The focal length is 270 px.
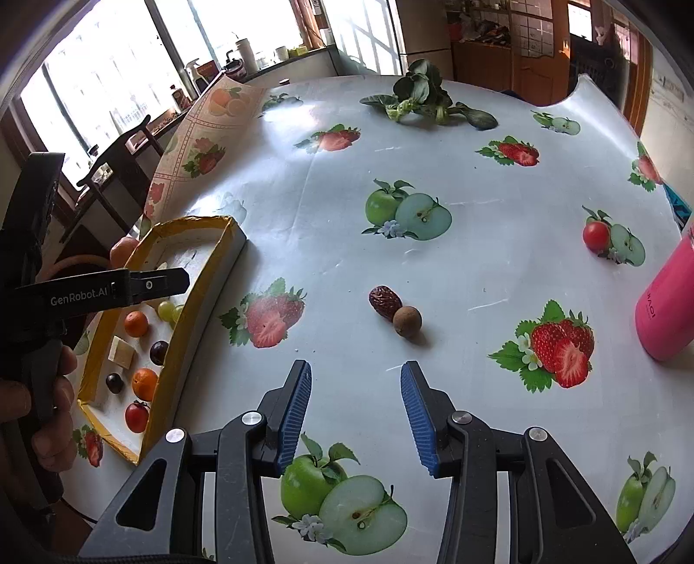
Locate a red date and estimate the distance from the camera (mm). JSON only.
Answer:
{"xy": [385, 300], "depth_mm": 204}

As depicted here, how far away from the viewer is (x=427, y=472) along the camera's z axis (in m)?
0.142

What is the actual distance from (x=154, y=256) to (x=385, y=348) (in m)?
0.374

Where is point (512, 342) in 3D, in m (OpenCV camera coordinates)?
(0.119, 0.032, 0.173)

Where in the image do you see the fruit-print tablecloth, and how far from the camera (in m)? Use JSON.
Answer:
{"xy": [477, 260], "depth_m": 0.219}

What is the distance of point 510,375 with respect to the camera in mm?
160

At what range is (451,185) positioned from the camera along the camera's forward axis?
265 mm

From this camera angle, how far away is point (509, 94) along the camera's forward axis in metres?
0.328

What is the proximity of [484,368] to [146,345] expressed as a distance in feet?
1.193

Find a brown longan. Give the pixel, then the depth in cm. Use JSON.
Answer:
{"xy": [407, 320], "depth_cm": 18.8}

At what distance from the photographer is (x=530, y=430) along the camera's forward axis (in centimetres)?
6.5

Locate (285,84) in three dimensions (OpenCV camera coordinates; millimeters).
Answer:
(-163, -514, 473)

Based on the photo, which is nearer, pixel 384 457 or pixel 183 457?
pixel 183 457

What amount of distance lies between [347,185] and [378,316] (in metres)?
0.168

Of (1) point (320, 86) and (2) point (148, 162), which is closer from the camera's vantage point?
(1) point (320, 86)

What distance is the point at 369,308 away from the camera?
222mm

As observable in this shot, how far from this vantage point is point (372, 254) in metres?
0.251

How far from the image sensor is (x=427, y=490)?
0.440ft

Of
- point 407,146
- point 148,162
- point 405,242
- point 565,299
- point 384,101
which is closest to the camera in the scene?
point 565,299

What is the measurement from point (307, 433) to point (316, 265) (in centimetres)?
15.6
